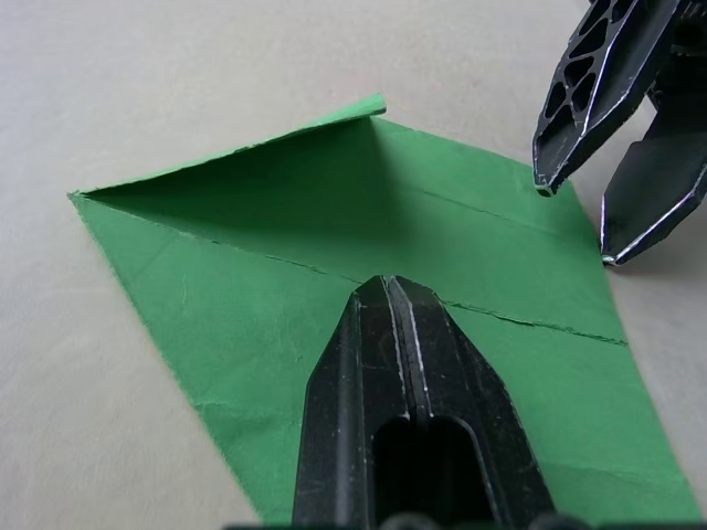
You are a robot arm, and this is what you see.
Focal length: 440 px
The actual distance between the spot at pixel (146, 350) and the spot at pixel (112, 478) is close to 0.023 metres.
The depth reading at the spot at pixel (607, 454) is 0.096 metres.
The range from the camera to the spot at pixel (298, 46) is 0.161 metres.
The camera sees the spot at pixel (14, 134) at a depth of 0.103 metres.
